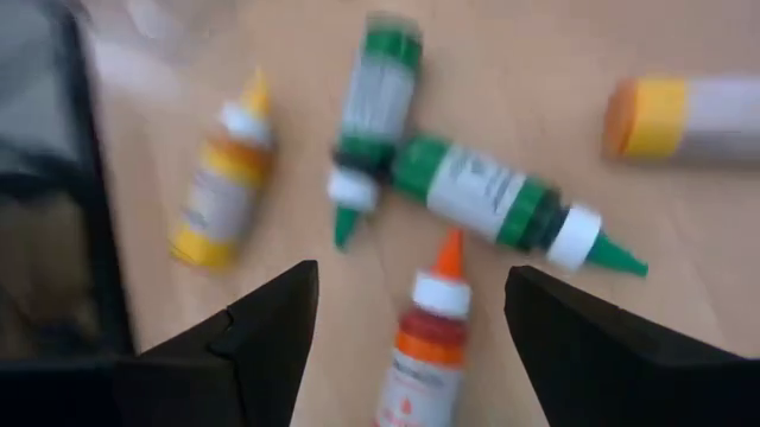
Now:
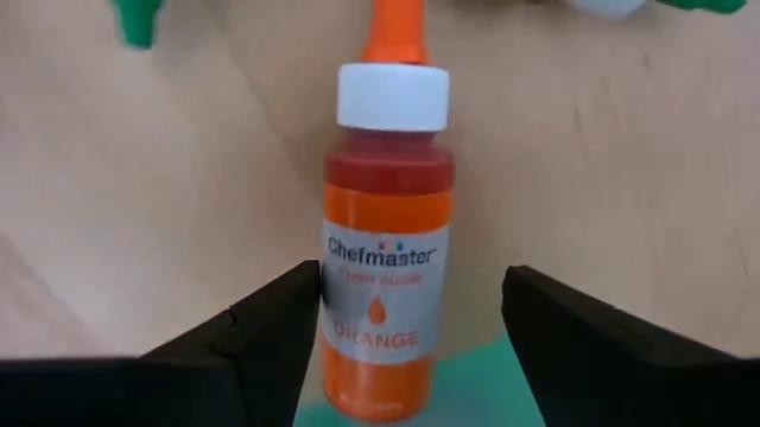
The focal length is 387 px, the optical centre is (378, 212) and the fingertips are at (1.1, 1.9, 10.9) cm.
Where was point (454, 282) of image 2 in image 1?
[465, 408]
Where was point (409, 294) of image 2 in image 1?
[427, 401]
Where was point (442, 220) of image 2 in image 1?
[456, 361]
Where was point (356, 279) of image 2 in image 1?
[400, 383]
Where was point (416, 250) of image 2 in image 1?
[436, 375]
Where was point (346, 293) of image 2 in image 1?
[394, 391]
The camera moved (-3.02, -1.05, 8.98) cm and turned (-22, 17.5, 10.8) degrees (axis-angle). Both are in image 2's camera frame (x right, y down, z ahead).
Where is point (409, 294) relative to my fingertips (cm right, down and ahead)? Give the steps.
Same point in image 1: (427, 401)
Lens distortion: small
Without the rotation = (427, 401) rotated by (22, -17.5, -10.8) degrees = (326, 239)
Shift in x = 326 - 409 = -83 px
Pixels from centre = 326 - 378 = -52 px
Depth = (focal length × move right - pixels from centre × move ahead) / shift = (387 × (-3.02) - (-52) × 8.98) / (-83) = (-1168.74 - (-466.96)) / (-83) = -701.78 / (-83) = 8.5 cm
Right of the camera = (x - centre x) × depth / focal length = (409 - 378) × 8.5 / 387 = 0.7 cm
Down from the camera = (y - centre y) × depth / focal length = (294 - 212) × 8.5 / 387 = 1.8 cm
From the fingertips = (right, down, depth) - fingertips = (0.7, 1.8, 8.5) - (1.1, 1.9, 10.9) = (-0.4, -0.1, -2.4) cm
Is that point where the fingertips would close? yes
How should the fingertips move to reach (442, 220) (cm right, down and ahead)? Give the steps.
Same point in image 1: (456, 361)
Lens distortion: small
Without the rotation = (456, 361) rotated by (22, -17.5, -10.8) degrees = (346, 199)
Shift in x = 346 - 442 = -96 px
Pixels from centre = 346 - 378 = -32 px
Depth = (focal length × move right - pixels from centre × move ahead) / shift = (387 × (-3.02) - (-32) × 8.98) / (-96) = (-1168.74 - (-287.36)) / (-96) = -881.38 / (-96) = 9.2 cm
Right of the camera = (x - centre x) × depth / focal length = (442 - 378) × 9.2 / 387 = 1.5 cm
Down from the camera = (y - centre y) × depth / focal length = (220 - 212) × 9.2 / 387 = 0.2 cm
From the fingertips = (right, down, depth) - fingertips = (1.5, 0.2, 9.2) - (1.1, 1.9, 10.9) = (0.4, -1.7, -1.7) cm
Is that point where the fingertips would close? no
